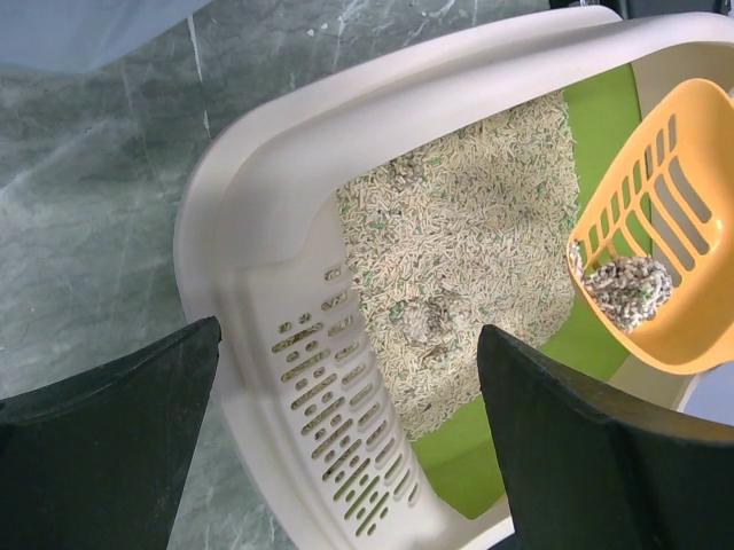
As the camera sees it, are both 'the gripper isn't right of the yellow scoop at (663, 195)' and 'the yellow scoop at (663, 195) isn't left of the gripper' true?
Yes
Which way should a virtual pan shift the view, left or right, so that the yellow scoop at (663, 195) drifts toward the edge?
Left
